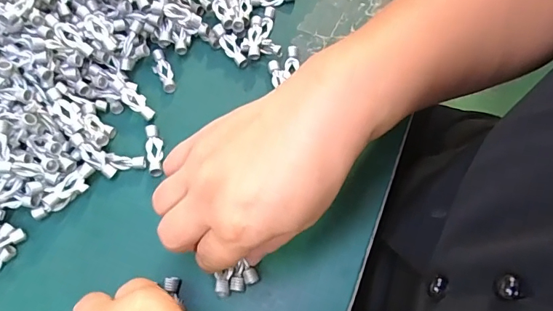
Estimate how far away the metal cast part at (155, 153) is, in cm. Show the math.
Opposite edges: (153, 124), (155, 177)
Physical size ≈ 3.7 cm
Size in pixels = √((155 − 153)² + (177 − 124)²) = 53 px
Focal length ≈ 440 px
Depth = focal length × physical size / size in pixels = 440 × 3.7 / 53 = 30.7 cm
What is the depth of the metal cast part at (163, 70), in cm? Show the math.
Opposite edges: (152, 51), (174, 90)
Physical size ≈ 3.5 cm
Size in pixels = √((174 − 152)² + (90 − 51)²) = 45 px
Depth = focal length × physical size / size in pixels = 440 × 3.5 / 45 = 34.2 cm
